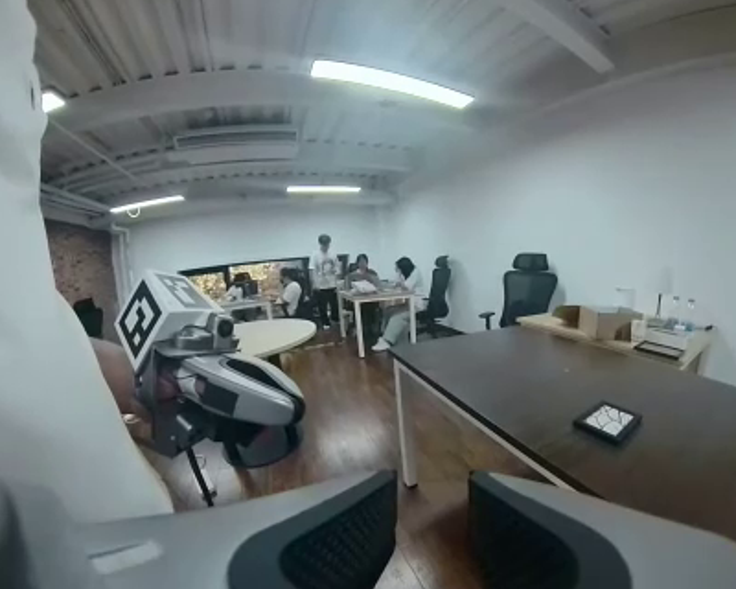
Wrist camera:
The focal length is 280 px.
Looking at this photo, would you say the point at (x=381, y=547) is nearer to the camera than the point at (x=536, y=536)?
no

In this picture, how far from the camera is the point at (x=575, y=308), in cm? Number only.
116.8

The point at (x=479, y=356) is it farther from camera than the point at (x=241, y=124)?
no

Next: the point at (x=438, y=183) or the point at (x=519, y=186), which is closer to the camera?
point at (x=519, y=186)

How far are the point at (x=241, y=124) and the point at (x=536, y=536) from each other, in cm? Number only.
393.9

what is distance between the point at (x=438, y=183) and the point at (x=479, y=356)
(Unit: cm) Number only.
335.6

